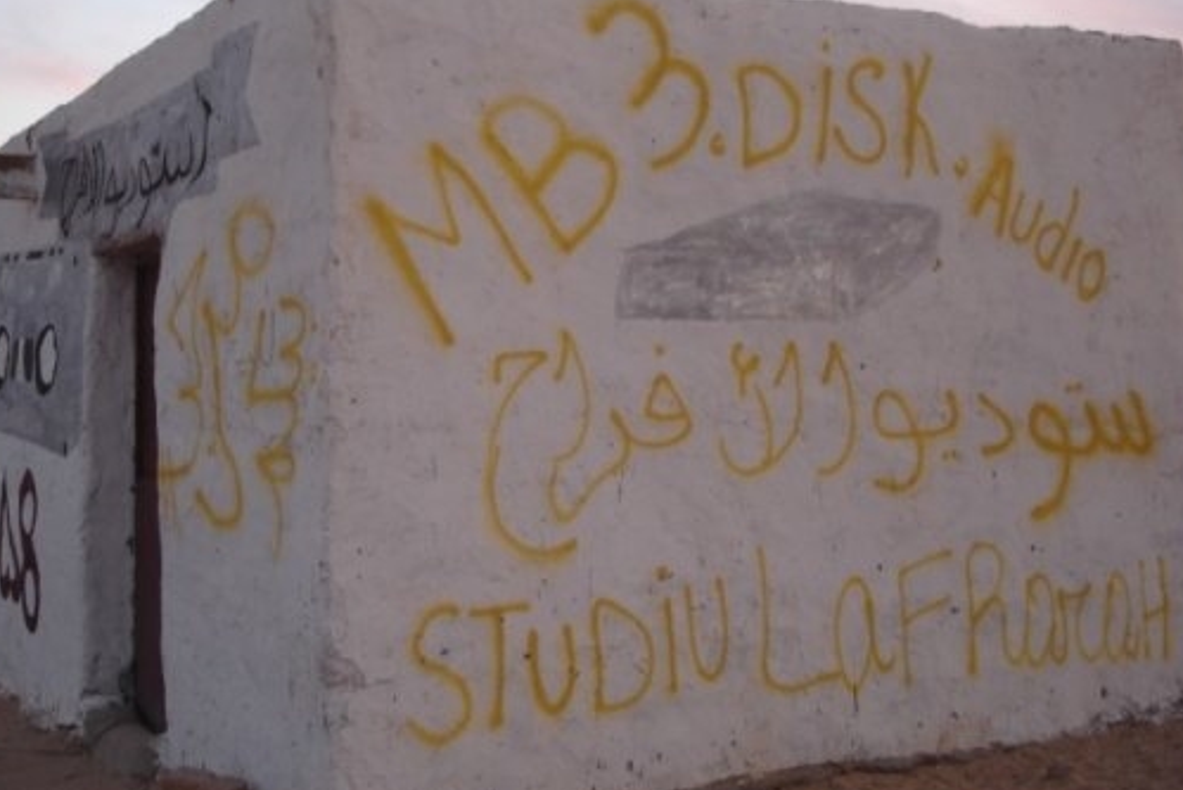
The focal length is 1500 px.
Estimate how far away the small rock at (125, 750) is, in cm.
620.3
